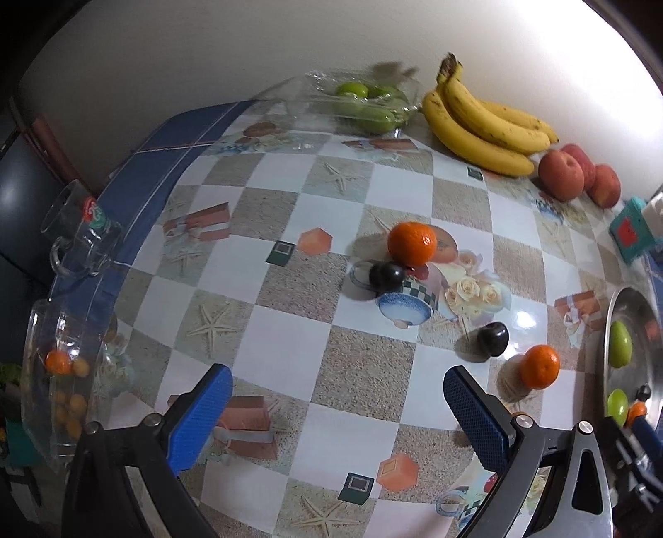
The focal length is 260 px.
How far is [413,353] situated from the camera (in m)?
0.183

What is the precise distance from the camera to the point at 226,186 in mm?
260

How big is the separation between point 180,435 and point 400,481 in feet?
0.510

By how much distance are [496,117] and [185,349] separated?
0.424m

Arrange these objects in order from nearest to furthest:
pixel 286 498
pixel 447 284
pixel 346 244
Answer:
1. pixel 286 498
2. pixel 447 284
3. pixel 346 244

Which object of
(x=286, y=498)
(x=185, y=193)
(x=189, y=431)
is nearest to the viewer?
(x=189, y=431)

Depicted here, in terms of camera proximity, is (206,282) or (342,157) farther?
(342,157)

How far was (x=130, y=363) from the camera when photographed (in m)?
0.186

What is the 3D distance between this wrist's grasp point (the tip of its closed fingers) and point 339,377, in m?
0.056

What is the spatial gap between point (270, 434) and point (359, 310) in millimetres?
118

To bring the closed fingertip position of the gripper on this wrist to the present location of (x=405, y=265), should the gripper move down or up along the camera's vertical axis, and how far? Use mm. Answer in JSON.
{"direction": "up", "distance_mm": 55}

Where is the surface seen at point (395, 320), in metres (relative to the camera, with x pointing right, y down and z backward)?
(0.047, 0.023, -0.194)

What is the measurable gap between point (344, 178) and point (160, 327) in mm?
241

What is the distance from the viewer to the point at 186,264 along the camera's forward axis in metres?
0.226

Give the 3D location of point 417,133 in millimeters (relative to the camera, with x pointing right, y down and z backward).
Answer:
(115, -223, -295)

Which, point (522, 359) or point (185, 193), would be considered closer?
point (522, 359)

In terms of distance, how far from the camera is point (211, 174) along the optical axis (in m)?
0.271

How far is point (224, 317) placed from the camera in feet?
0.662

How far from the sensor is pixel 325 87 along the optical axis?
0.314m

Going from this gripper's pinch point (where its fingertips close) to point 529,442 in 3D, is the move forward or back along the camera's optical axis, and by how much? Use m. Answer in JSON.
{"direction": "back", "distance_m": 0.079}

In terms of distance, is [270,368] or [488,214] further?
[488,214]

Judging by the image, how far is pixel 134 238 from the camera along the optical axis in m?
0.251

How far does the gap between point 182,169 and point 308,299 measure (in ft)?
0.959

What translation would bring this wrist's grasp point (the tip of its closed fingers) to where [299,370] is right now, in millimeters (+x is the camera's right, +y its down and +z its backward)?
(-27, 24, -52)

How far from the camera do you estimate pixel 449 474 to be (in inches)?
5.53

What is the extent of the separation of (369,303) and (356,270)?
0.031m

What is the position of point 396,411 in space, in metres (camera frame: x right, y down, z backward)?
(0.044, 0.087, -0.166)
